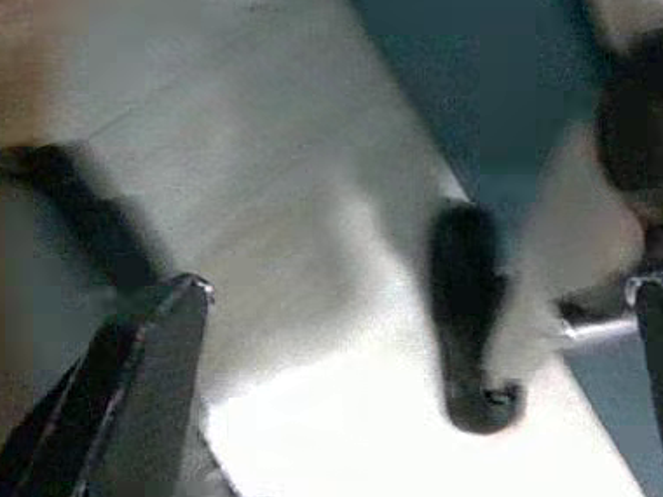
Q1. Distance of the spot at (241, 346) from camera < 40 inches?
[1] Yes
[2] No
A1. [1] Yes

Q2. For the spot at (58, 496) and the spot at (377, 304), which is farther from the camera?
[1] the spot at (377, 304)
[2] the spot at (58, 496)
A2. [1] the spot at (377, 304)

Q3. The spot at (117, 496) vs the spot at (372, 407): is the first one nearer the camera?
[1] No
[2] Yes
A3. [2] Yes

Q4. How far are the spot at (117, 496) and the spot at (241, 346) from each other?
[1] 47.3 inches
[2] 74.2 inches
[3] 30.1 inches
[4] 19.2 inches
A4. [4] 19.2 inches

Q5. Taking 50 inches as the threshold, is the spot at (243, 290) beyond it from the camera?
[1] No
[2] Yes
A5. [1] No

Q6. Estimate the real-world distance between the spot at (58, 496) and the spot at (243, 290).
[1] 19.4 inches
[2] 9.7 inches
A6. [1] 19.4 inches

